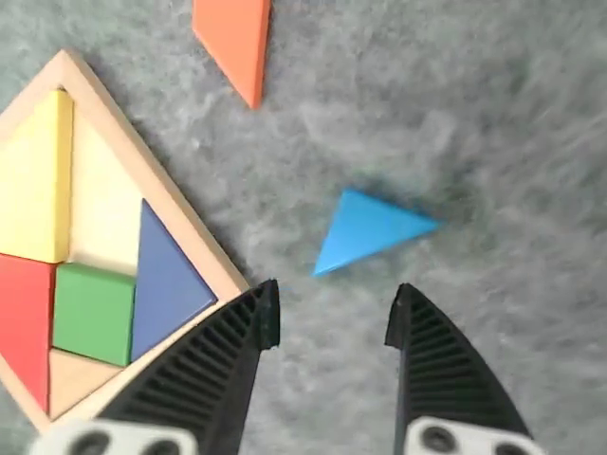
Is the light-blue triangle at (371, 231) at less than 30 cm from the camera? Write 1 for yes and 0 for no. Answer: 1
need distance the light-blue triangle at (371, 231) to point (90, 61)
Report lengths in centimeters. A rough figure will do. Digits only. Answer: 13
Looking at this photo, is point (38, 349) or point (438, 371) farther from where the picture was taken? Answer: point (38, 349)
Between point (212, 378) and point (509, 303), which is nearer the lens? Answer: point (212, 378)
